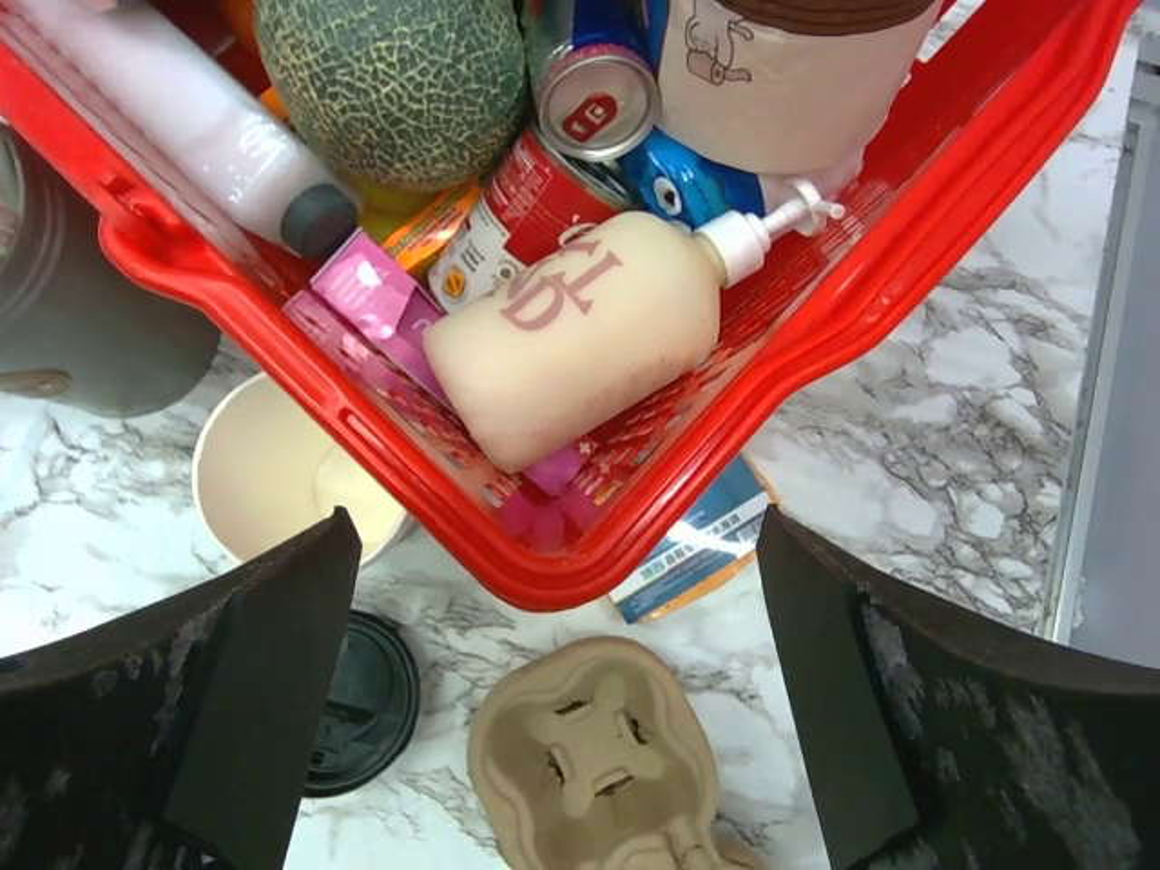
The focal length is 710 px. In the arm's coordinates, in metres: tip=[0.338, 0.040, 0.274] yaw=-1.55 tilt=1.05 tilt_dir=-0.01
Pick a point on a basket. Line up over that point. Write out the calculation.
Basket: pixel (985, 153)
Going straight down, the gripper lands at: (553, 553)
Offset right in the image ≈ 0.115 m
Offset up in the image ≈ 0.100 m
Image right, in the arm's axes = (cos(yaw), sin(yaw)) = (cos(-1.55), sin(-1.55)) = (0.021, -1.000)
Image up, in the arm's axes = (-sin(yaw), cos(yaw)) = (1.000, 0.021)
Move = offset right × image right + offset up × image up = 0.115 × (0.021, -1.000) + 0.100 × (1.000, 0.021) = (0.102, -0.113) m
Target = tip + move = (0.338, 0.040) + (0.102, -0.113) = (0.440, -0.073) m
Distance to move = √(0.102² + (-0.113)²) = 0.152 m
Lined up to begin with (within 0.02 m)? 0.152 ≥ 0.02, so no
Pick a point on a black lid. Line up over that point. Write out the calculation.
Black lid: pixel (372, 702)
Going straight down, the gripper lands at: (553, 553)
Offset right in the image ≈ -0.096 m
Offset up in the image ≈ -0.078 m
Image right, in the arm's axes = (cos(yaw), sin(yaw)) = (cos(-1.55), sin(-1.55)) = (0.021, -1.000)
Image up, in the arm's axes = (-sin(yaw), cos(yaw)) = (1.000, 0.021)
Move = offset right × image right + offset up × image up = -0.096 × (0.021, -1.000) + (-0.078) × (1.000, 0.021) = (-0.080, 0.094) m
Target = tip + move = (0.338, 0.040) + (-0.080, 0.094) = (0.258, 0.134) m
Distance to move = √((-0.080)² + 0.094²) = 0.123 m
Lined up to begin with (within 0.02 m)? 0.123 ≥ 0.02, so no
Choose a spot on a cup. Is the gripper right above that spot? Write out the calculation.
Cup: pixel (272, 475)
Going straight down, the gripper lands at: (553, 553)
Offset right in the image ≈ -0.132 m
Offset up in the image ≈ 0.036 m
Image right, in the arm's axes = (cos(yaw), sin(yaw)) = (cos(-1.55), sin(-1.55)) = (0.021, -1.000)
Image up, in the arm's axes = (-sin(yaw), cos(yaw)) = (1.000, 0.021)
Move = offset right × image right + offset up × image up = -0.132 × (0.021, -1.000) + 0.036 × (1.000, 0.021) = (0.033, 0.133) m
Target = tip + move = (0.338, 0.040) + (0.033, 0.133) = (0.371, 0.173) m
Distance to move = √(0.033² + 0.133²) = 0.137 m
Lined up (within 0.02 m)? 0.137 ≥ 0.02, so no
